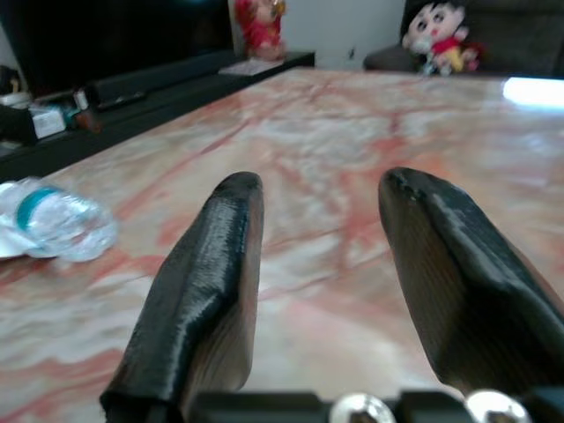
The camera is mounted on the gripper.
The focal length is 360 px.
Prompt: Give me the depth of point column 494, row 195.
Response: 34.8 centimeters

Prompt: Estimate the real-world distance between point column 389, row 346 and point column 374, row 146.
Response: 29.6 centimeters

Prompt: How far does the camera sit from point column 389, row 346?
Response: 21.5 centimeters

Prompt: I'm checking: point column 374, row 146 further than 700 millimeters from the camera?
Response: No

